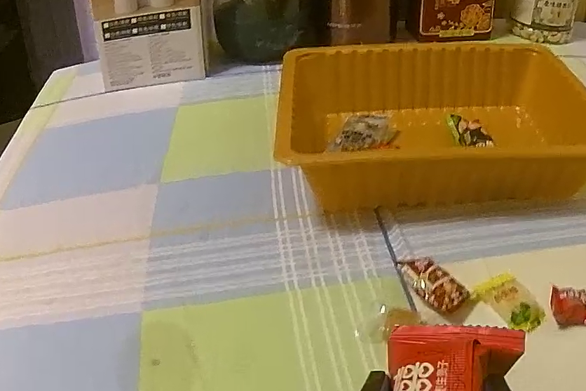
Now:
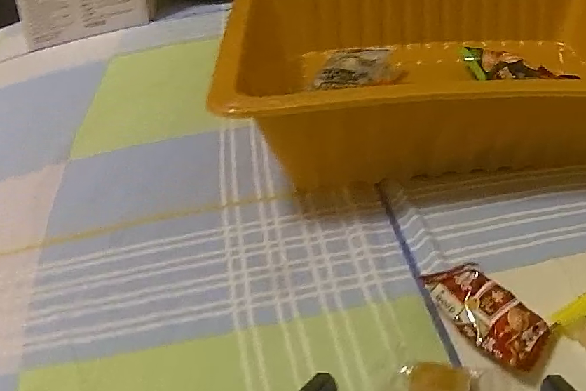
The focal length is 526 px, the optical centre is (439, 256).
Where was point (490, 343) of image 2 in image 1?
[432, 298]
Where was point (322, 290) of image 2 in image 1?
[338, 271]
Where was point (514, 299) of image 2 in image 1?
[449, 275]
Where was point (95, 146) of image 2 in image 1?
[179, 174]
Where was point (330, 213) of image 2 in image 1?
[345, 226]
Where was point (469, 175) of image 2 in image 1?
[435, 205]
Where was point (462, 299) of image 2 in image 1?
[418, 273]
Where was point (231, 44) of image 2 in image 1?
[284, 115]
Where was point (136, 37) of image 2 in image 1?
[195, 89]
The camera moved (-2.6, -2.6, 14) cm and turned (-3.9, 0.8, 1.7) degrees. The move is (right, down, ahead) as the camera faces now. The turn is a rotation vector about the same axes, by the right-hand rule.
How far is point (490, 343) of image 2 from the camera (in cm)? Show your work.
In image 1: (432, 298)
Lens distortion: small
Without the rotation = (432, 298) rotated by (3.9, -0.8, -1.7) degrees = (425, 262)
Shift in y = 262 − 343 = -81 px
Pixels from centre = 262 − 256 = 6 px
Depth = (focal length × move down − pixels from centre × move ahead) / shift = (526 × (-2.6) − 6 × 14) / (-81) = (-1367.6 − 84) / (-81) = -1451.6 / (-81) = 17.9 cm
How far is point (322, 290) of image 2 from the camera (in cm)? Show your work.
In image 1: (338, 271)
Lens distortion: small
Without the rotation = (338, 271) rotated by (3.9, -0.8, -1.7) degrees = (330, 238)
Shift in y = 238 − 290 = -52 px
Pixels from centre = 238 − 256 = -18 px
Depth = (focal length × move down − pixels from centre × move ahead) / shift = (526 × (-2.6) − (-18) × 14) / (-52) = (-1367.6 − (-252)) / (-52) = -1115.6 / (-52) = 21.5 cm
